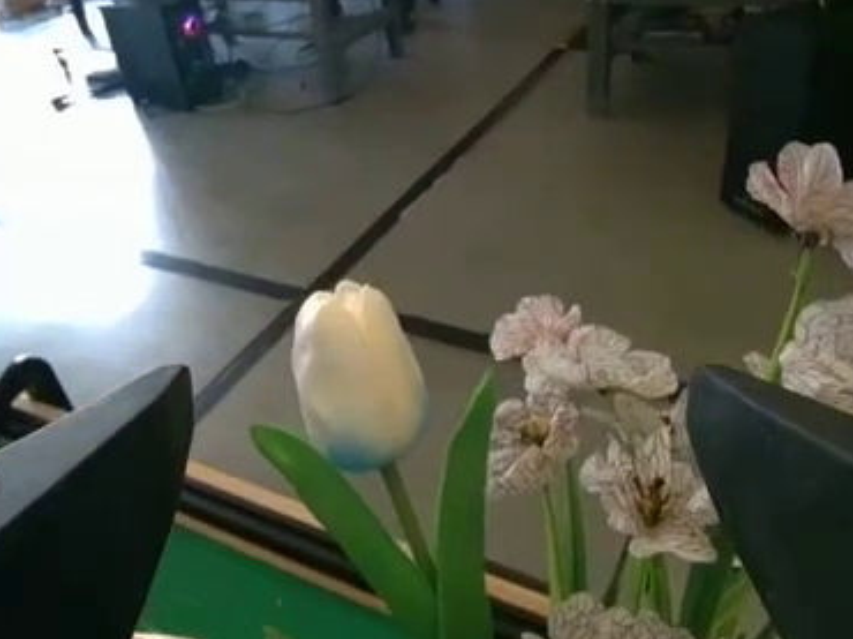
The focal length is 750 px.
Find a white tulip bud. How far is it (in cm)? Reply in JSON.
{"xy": [358, 374], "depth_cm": 18.2}
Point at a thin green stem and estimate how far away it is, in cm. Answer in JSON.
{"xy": [404, 510], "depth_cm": 19.7}
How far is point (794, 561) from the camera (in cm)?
8.6
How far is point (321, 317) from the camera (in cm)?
18.6
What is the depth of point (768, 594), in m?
0.090
